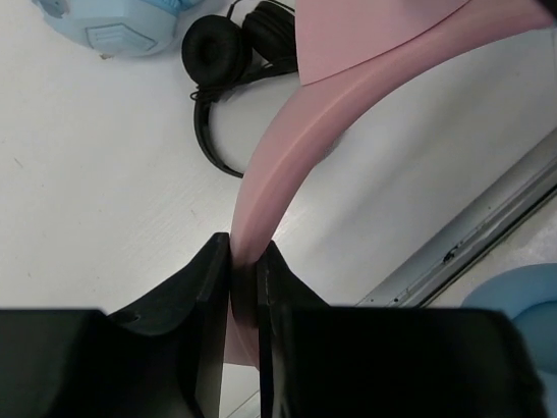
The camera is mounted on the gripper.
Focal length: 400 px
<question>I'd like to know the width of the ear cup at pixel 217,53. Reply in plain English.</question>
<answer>The ear cup at pixel 217,53 is roughly 0.067 m across.</answer>
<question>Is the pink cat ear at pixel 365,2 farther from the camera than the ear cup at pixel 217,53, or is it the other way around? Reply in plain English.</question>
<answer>Of the pair the pink cat ear at pixel 365,2 and the ear cup at pixel 217,53, the one farther out is the ear cup.</answer>
